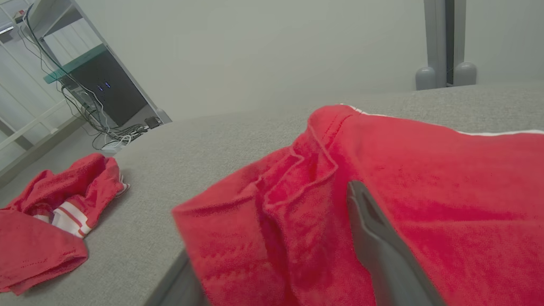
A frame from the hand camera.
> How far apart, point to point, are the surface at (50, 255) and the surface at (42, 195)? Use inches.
Approximately 3.2 inches
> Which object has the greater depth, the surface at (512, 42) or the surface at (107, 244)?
The surface at (512, 42)
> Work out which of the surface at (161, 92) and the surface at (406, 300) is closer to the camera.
The surface at (406, 300)
